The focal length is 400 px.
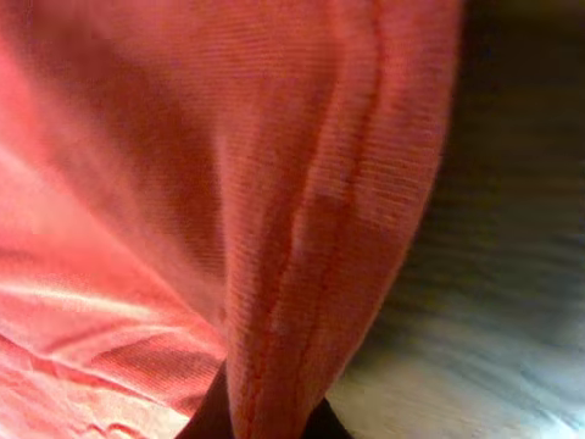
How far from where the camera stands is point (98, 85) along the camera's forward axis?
9.2 centimetres

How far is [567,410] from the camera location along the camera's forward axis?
0.239 ft

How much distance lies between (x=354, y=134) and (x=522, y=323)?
0.142 feet

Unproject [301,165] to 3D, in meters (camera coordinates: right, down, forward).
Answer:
(0.002, -0.010, 0.074)

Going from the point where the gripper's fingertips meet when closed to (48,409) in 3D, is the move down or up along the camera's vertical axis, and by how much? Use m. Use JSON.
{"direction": "down", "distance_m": 0.065}

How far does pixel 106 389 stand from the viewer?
0.510 feet

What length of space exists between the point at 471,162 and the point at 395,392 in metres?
0.05

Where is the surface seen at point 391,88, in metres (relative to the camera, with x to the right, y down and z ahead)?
(0.015, -0.020, 0.062)

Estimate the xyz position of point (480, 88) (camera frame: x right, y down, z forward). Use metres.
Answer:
(0.027, -0.019, 0.059)

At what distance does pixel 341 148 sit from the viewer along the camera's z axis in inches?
2.71

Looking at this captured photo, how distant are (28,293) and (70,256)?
42 mm

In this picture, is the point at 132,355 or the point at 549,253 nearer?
the point at 549,253

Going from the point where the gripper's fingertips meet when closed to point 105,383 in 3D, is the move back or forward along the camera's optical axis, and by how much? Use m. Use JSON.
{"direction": "forward", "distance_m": 0.059}

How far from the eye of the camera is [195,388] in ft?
0.41

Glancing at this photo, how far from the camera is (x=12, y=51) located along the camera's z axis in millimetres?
100

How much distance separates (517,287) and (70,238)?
12.5 centimetres

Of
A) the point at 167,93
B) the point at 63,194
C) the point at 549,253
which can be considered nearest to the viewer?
the point at 549,253

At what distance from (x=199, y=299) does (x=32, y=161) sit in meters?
0.07

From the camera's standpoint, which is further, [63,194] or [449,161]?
[63,194]

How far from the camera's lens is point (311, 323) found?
8.2 centimetres

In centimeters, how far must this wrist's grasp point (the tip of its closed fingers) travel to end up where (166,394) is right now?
6.0

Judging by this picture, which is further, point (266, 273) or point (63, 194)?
point (63, 194)

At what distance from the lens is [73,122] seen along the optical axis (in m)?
0.10

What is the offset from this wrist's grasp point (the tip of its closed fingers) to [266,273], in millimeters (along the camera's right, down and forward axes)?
(2, -23, -13)

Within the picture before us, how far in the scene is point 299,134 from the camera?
0.07m

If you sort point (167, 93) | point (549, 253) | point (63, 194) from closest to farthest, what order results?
point (549, 253), point (167, 93), point (63, 194)

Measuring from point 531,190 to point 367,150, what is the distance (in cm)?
2.5
